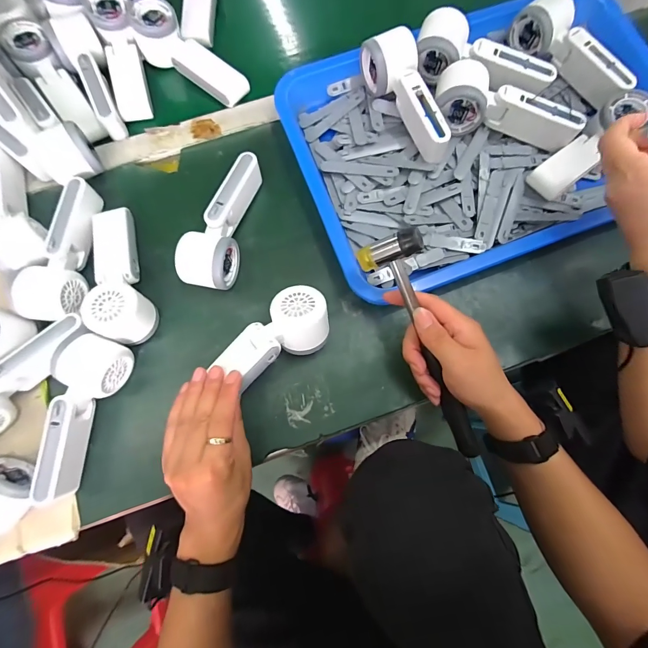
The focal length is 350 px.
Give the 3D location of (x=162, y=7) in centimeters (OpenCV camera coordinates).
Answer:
(-21.1, -41.2, 46.8)

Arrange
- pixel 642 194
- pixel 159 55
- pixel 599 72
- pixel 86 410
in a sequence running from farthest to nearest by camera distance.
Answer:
pixel 159 55, pixel 599 72, pixel 86 410, pixel 642 194

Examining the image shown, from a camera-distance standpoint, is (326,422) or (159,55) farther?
(159,55)

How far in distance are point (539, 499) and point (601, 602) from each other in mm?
90

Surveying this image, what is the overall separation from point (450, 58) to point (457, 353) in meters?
0.359

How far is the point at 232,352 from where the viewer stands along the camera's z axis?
0.349 meters

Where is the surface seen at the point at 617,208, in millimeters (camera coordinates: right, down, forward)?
(275, -107, 324)

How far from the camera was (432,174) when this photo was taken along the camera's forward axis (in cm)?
41.9

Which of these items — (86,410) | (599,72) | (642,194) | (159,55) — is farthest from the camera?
(159,55)

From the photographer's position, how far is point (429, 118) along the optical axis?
392 mm

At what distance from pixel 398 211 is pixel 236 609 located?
57.5cm

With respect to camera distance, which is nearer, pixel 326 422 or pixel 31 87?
pixel 326 422

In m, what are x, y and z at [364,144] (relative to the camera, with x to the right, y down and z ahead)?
(0.050, -0.220, 0.433)

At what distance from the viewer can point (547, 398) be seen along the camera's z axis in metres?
0.352

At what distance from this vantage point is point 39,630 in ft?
2.029

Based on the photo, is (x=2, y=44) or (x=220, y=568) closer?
(x=220, y=568)

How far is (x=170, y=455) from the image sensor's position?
31.6cm

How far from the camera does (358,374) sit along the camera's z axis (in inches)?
15.37

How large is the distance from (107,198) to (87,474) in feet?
1.092

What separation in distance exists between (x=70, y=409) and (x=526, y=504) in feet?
1.570

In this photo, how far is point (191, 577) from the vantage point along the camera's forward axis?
32.2 cm

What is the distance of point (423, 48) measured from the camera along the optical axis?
421mm

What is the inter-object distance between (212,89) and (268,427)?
1.449 feet
